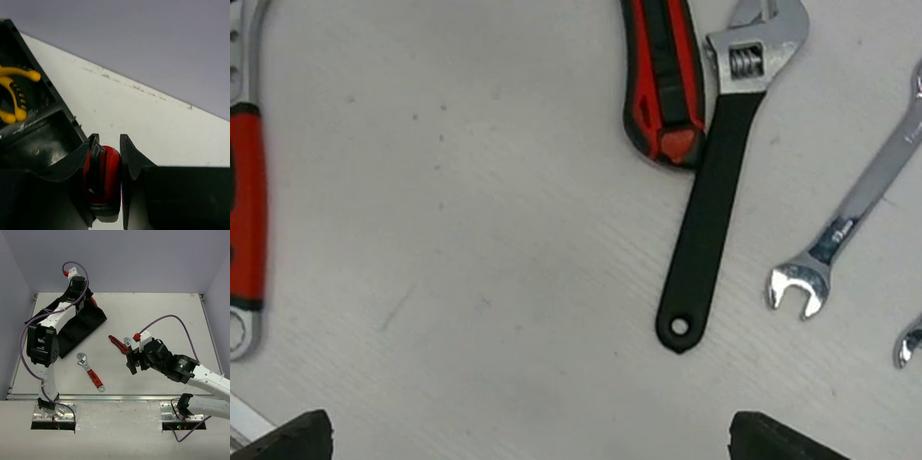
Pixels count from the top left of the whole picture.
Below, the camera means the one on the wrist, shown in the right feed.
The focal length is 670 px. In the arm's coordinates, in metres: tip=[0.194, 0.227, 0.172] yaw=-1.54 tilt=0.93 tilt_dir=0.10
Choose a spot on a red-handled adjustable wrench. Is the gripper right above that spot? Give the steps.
Red-handled adjustable wrench: at (232, 139)
Where the gripper would land: (564, 407)
Offset right in the image ≈ -0.168 m
Offset up in the image ≈ 0.137 m
Image right, in the arm's axes = (cos(yaw), sin(yaw)) = (cos(-1.54), sin(-1.54)) = (0.031, -1.000)
Image up, in the arm's axes = (-sin(yaw), cos(yaw)) = (1.000, 0.031)
Move = offset right × image right + offset up × image up = -0.168 × (0.031, -1.000) + 0.137 × (1.000, 0.031) = (0.132, 0.172) m
Goal = tip + move = (0.194, 0.227) + (0.132, 0.172) = (0.326, 0.399) m
Distance to move = √(0.132² + 0.172²) = 0.217 m
Lined up (within 0.02 m)? 0.217 ≥ 0.02, so no
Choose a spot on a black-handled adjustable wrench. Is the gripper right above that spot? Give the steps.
Black-handled adjustable wrench: at (723, 152)
Where the gripper would land: (564, 407)
Offset right in the image ≈ 0.080 m
Offset up in the image ≈ 0.124 m
Image right, in the arm's axes = (cos(yaw), sin(yaw)) = (cos(-1.54), sin(-1.54)) = (0.031, -1.000)
Image up, in the arm's axes = (-sin(yaw), cos(yaw)) = (1.000, 0.031)
Move = offset right × image right + offset up × image up = 0.080 × (0.031, -1.000) + 0.124 × (1.000, 0.031) = (0.126, -0.076) m
Goal = tip + move = (0.194, 0.227) + (0.126, -0.076) = (0.320, 0.151) m
Distance to move = √(0.126² + (-0.076)²) = 0.147 m
Lined up (within 0.02 m)? 0.147 ≥ 0.02, so no
